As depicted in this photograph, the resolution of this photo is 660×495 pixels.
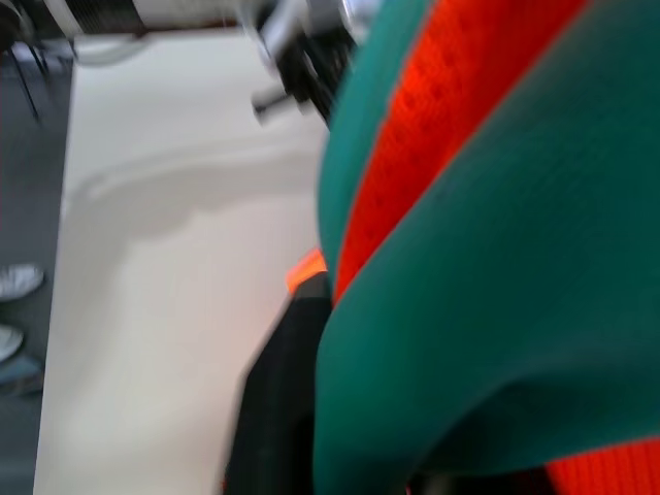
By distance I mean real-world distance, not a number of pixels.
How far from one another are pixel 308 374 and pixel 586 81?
50 millimetres

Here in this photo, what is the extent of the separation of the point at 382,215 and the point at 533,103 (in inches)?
0.94

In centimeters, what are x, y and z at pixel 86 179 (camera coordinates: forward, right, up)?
(35.1, -20.7, 5.8)

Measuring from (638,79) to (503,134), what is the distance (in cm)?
1.3

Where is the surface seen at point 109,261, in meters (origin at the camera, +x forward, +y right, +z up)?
(0.302, -0.160, -0.011)

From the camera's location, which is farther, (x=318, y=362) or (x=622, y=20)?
(x=318, y=362)

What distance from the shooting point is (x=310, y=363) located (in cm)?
6.1

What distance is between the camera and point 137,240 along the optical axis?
0.315 metres

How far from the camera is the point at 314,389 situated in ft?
0.196

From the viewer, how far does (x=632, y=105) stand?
4.0 centimetres

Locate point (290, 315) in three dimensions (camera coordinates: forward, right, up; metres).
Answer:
(0.070, -0.006, -0.012)

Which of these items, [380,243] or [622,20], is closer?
[622,20]

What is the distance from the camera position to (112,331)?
0.269m

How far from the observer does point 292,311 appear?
70 mm

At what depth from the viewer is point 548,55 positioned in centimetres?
4.6

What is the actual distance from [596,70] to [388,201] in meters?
0.028

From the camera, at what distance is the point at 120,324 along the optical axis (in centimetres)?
27.2

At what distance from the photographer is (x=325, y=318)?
0.219ft
